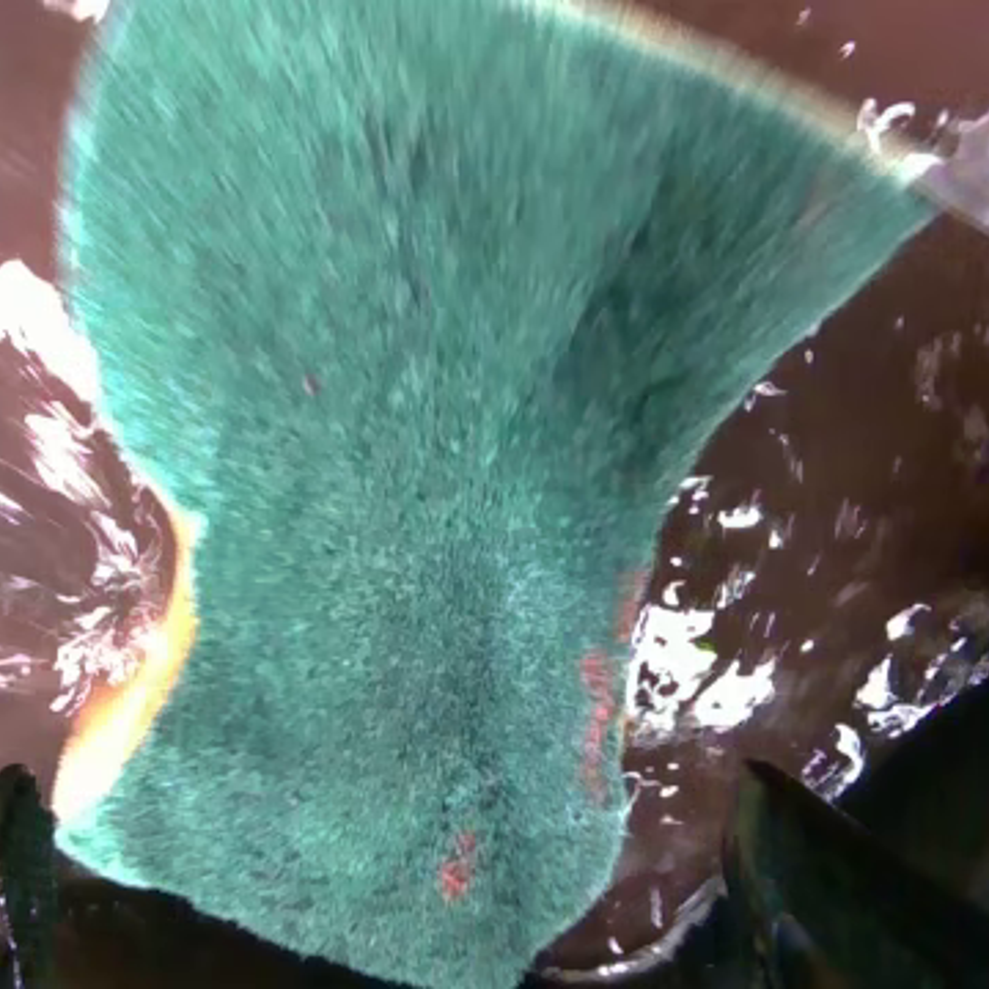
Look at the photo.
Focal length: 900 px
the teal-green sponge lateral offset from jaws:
8 mm right
